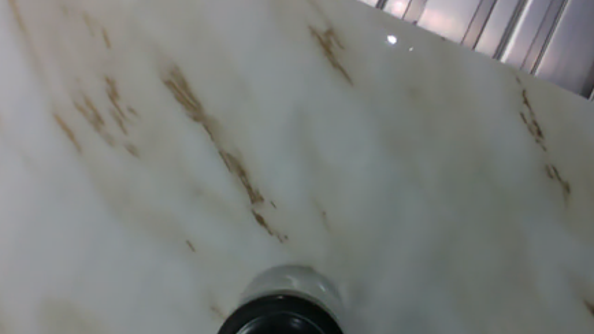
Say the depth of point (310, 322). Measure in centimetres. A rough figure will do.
28 centimetres or so.
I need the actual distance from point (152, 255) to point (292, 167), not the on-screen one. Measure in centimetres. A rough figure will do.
Looks like 10 centimetres.
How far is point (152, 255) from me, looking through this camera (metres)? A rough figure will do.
0.39 metres.
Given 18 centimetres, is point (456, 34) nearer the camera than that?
no
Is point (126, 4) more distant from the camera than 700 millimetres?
no
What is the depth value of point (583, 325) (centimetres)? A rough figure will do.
38 centimetres.
